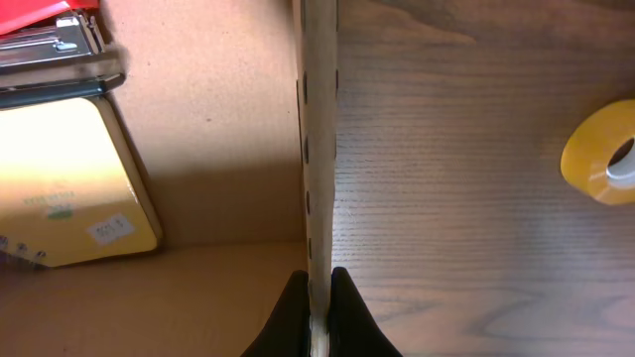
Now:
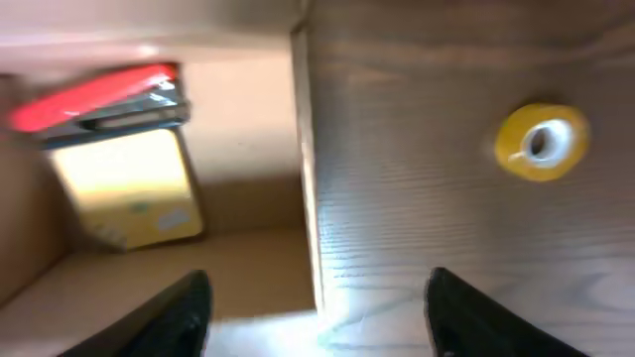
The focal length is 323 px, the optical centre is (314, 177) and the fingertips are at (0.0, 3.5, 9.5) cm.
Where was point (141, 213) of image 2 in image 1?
[63, 219]
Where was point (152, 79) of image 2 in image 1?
[55, 10]
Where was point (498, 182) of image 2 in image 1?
[551, 195]
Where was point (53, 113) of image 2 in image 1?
out of view
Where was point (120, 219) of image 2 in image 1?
[32, 228]
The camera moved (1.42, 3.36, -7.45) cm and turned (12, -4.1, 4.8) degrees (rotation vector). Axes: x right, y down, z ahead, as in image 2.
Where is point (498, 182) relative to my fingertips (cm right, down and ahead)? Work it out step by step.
Same point in image 1: (551, 195)
Lens distortion: small
With the camera's turn undone = (551, 195) rotated by (-12, 4.1, -4.8) degrees = (600, 245)
Parallax in x = 600 - 498 = 102 px
Pixels from centre = 600 - 314 = 286 px
Depth = (focal length * move right - pixels from centre * move ahead) / parallax = (323 * 1.42 - 286 * (-7.45)) / 102 = (458.66 - (-2130.7)) / 102 = 2589.36 / 102 = 25.4 cm
Right of the camera ≈ 14.6 cm
Down from the camera ≈ 0.5 cm
From the fingertips = (right, down, depth) - fingertips = (14.6, 0.5, 25.4) - (0.0, 3.5, 9.5) = (14.6, -3.0, 15.9) cm
Would the fingertips close on that exact spot? no
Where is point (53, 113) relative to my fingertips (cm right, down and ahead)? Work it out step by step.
Same point in image 1: out of view, so can't triangulate
Depth ≈ 19.7 cm
Right of the camera ≈ -16.2 cm
Down from the camera ≈ -3.9 cm
From the fingertips = (right, down, depth) - fingertips = (-16.2, -3.9, 19.7) - (0.0, 3.5, 9.5) = (-16.2, -7.4, 10.2) cm
Would the fingertips close on that exact spot? no
